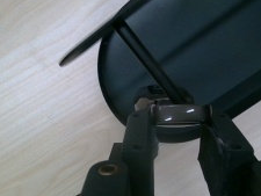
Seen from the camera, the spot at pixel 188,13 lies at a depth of 261 millimeters.
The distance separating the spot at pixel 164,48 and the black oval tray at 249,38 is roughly 93 millimeters.
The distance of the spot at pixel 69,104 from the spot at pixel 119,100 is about 54 millimeters.
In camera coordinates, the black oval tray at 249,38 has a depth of 265 millimeters.
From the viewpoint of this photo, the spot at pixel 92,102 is 278 millimeters away.
